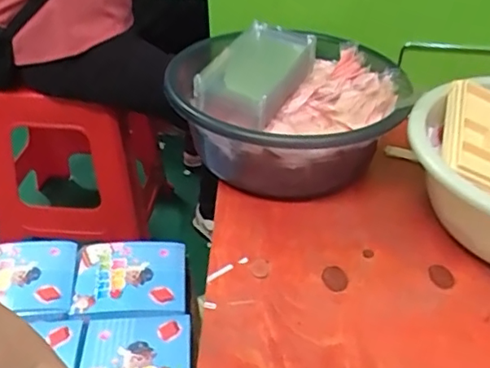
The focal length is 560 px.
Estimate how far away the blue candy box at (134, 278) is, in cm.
85.8
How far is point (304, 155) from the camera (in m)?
0.588
